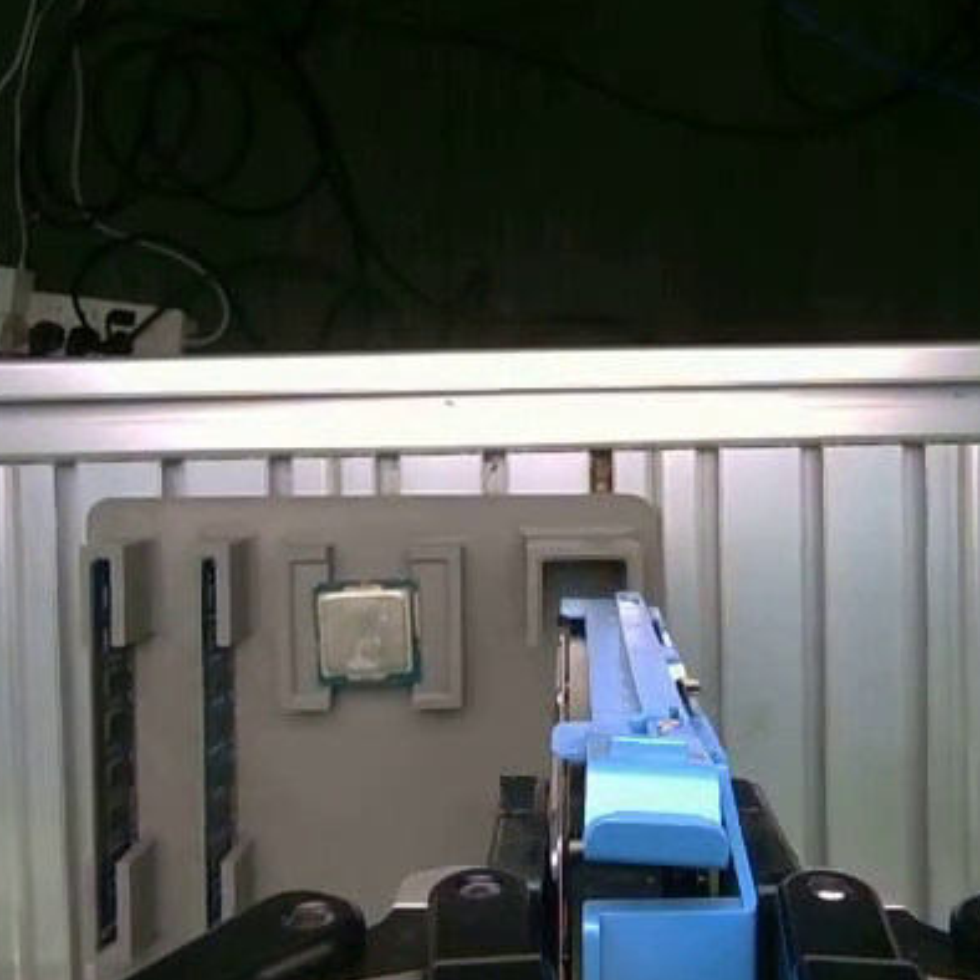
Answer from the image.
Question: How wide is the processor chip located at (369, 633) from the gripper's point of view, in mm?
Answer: 35 mm.

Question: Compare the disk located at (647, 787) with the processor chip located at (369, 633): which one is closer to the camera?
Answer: The disk.

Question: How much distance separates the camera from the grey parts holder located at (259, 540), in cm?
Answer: 35.6 cm.

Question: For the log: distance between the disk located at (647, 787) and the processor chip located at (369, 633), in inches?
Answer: 9.3 in.

